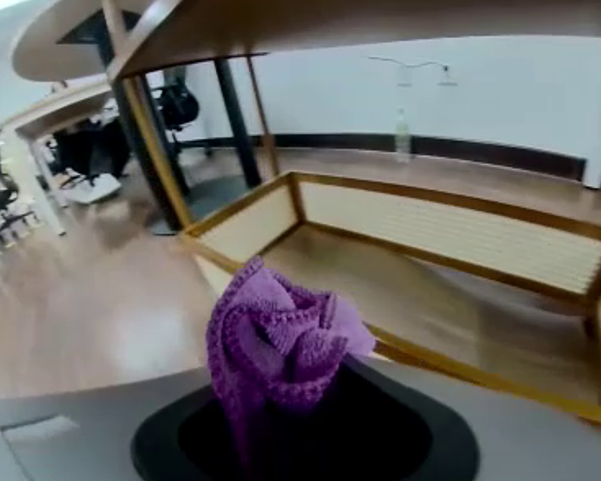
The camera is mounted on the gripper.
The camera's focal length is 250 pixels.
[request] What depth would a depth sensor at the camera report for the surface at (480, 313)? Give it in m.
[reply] 0.312 m
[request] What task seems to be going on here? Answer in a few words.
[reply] Moving a cloth with a gripper
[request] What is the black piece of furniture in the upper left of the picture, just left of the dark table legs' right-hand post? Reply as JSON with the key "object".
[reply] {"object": "office chair"}
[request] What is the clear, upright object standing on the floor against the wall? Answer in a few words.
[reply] A clear bottle
